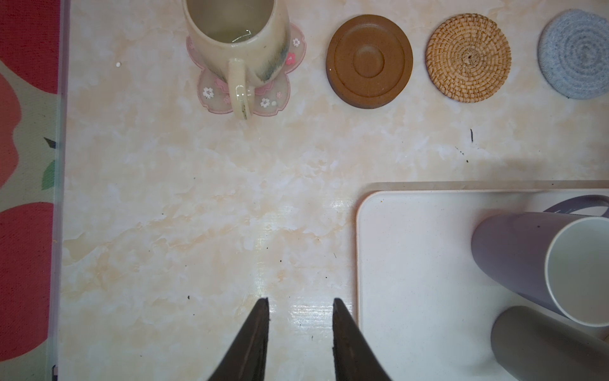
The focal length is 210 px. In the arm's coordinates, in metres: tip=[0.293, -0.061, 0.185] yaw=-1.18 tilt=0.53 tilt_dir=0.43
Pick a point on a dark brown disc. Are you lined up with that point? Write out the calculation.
Dark brown disc: at (369, 60)
Spot straight below the gripper: (300, 238)
Error right in the picture ~ 0.089 m
Error up in the picture ~ 0.214 m
Picture right, in the arm's axes = (cos(yaw), sin(yaw)) = (cos(-1.18), sin(-1.18)) = (0.381, -0.925)
Picture up, in the arm's axes = (-sin(yaw), cos(yaw)) = (0.925, 0.381)
Move = error right * picture right + error up * picture up = 0.089 * (0.381, -0.925) + 0.214 * (0.925, 0.381) = (0.232, -0.001) m
Target = tip + move = (0.293, -0.061) + (0.232, -0.001) = (0.525, -0.062) m
Distance to move = sqrt(0.232**2 + (-0.001)**2) = 0.232 m
Lined up (within 0.02 m)? 0.232 >= 0.02, so no
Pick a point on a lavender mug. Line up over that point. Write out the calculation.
Lavender mug: at (542, 253)
Spot straight below the gripper: (300, 238)
Error right in the picture ~ 0.211 m
Error up in the picture ~ 0.002 m
Picture right, in the arm's axes = (cos(yaw), sin(yaw)) = (cos(-1.18), sin(-1.18)) = (0.381, -0.925)
Picture up, in the arm's axes = (-sin(yaw), cos(yaw)) = (0.925, 0.381)
Move = error right * picture right + error up * picture up = 0.211 * (0.381, -0.925) + 0.002 * (0.925, 0.381) = (0.082, -0.194) m
Target = tip + move = (0.293, -0.061) + (0.082, -0.194) = (0.375, -0.255) m
Distance to move = sqrt(0.082**2 + (-0.194)**2) = 0.211 m
Lined up before moving (within 0.02 m)? 0.211 >= 0.02, so no
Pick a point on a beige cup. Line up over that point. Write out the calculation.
Beige cup: at (258, 35)
Spot straight below the gripper: (300, 238)
Error right in the picture ~ -0.036 m
Error up in the picture ~ 0.181 m
Picture right, in the arm's axes = (cos(yaw), sin(yaw)) = (cos(-1.18), sin(-1.18)) = (0.381, -0.925)
Picture up, in the arm's axes = (-sin(yaw), cos(yaw)) = (0.925, 0.381)
Move = error right * picture right + error up * picture up = -0.036 * (0.381, -0.925) + 0.181 * (0.925, 0.381) = (0.154, 0.102) m
Target = tip + move = (0.293, -0.061) + (0.154, 0.102) = (0.447, 0.041) m
Distance to move = sqrt(0.154**2 + 0.102**2) = 0.185 m
Lined up before moving (within 0.02 m)? 0.185 >= 0.02, so no
